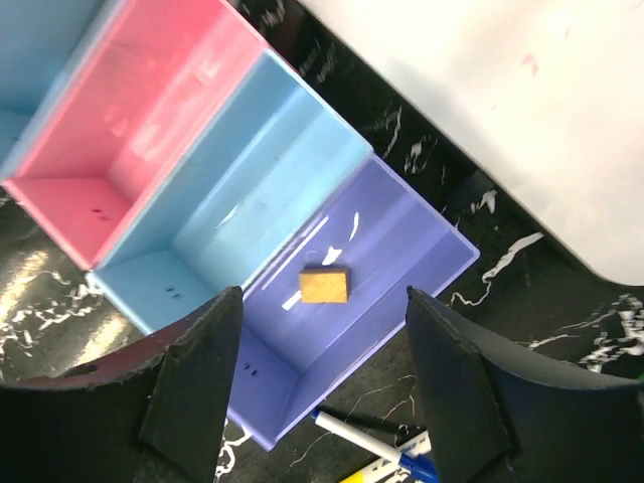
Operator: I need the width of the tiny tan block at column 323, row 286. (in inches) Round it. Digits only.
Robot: 1
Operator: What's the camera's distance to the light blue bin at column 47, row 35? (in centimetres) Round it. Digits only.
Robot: 26
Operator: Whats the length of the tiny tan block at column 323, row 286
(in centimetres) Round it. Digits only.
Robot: 3
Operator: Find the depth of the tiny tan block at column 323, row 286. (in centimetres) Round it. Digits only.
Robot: 27
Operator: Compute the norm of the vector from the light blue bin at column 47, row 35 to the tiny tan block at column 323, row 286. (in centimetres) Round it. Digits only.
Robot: 25
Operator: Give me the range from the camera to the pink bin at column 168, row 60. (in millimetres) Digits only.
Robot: 257
